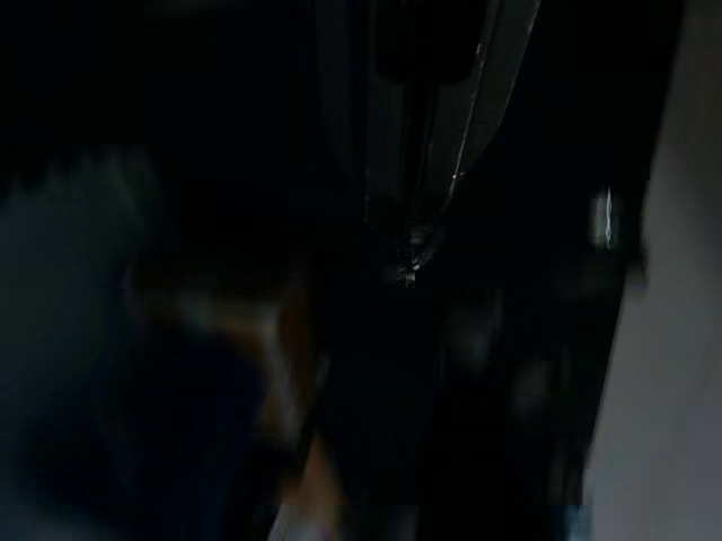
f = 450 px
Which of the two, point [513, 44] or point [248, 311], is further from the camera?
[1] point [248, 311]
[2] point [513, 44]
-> 1
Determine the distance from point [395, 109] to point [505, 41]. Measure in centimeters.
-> 1.9 cm
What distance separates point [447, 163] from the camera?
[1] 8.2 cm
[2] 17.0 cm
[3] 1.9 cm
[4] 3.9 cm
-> 1
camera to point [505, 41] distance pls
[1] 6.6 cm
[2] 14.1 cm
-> 1
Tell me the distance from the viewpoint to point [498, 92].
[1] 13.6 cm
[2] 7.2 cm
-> 2
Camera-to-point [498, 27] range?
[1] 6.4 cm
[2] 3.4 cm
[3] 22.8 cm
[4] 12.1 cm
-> 1
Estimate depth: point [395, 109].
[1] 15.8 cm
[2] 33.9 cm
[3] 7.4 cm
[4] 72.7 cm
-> 3
